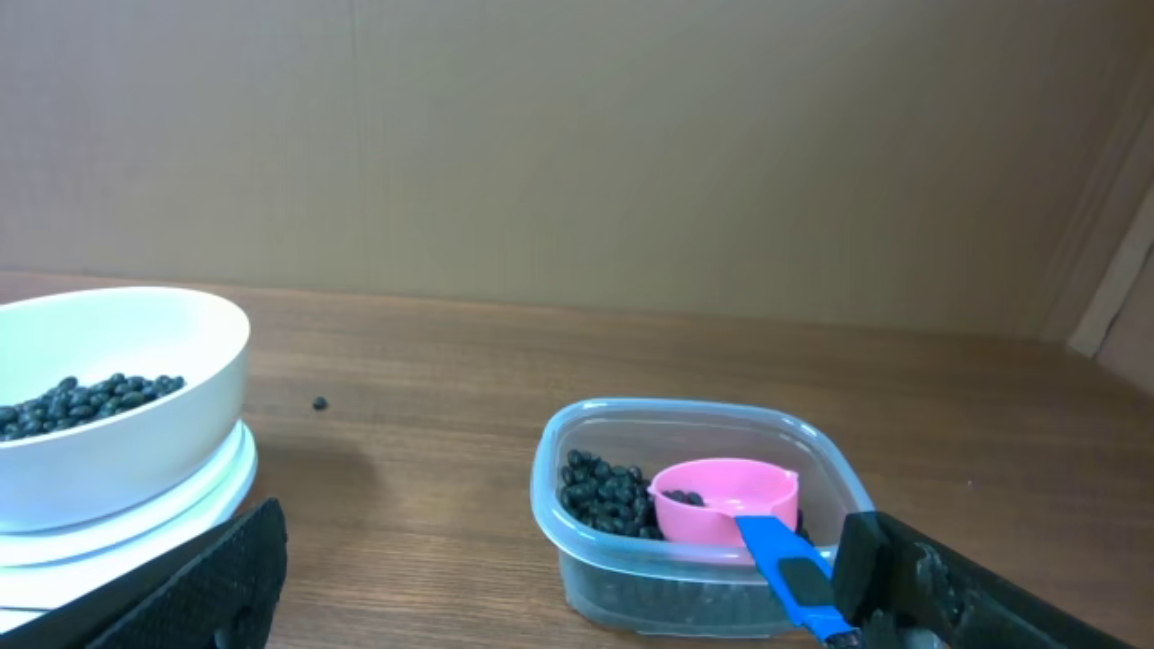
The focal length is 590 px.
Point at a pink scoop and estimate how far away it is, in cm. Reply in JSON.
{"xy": [747, 487], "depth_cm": 32.7}
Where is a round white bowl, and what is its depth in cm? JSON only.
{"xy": [150, 332], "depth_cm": 36.9}
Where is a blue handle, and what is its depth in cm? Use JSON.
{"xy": [776, 543], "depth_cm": 23.5}
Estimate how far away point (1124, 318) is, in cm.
58.8
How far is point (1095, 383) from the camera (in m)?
0.565
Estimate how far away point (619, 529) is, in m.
0.296
